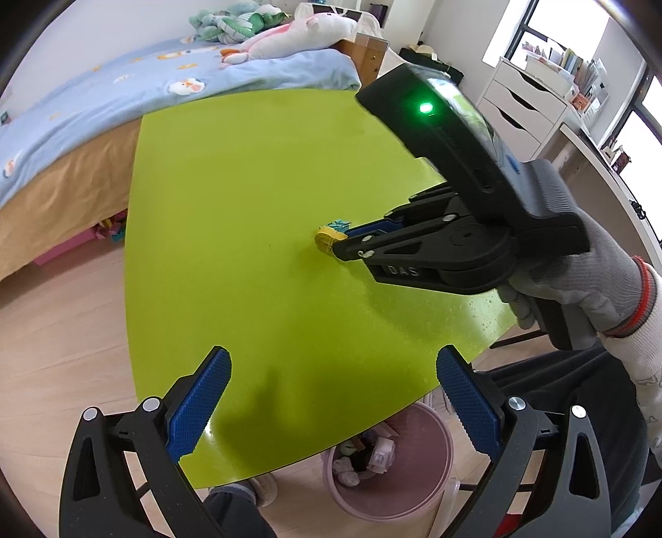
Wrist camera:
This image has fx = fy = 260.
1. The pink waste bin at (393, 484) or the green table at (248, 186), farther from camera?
pink waste bin
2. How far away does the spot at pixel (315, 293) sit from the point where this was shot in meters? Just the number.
0.213
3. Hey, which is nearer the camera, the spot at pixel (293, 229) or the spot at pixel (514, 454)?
spot at pixel (514, 454)
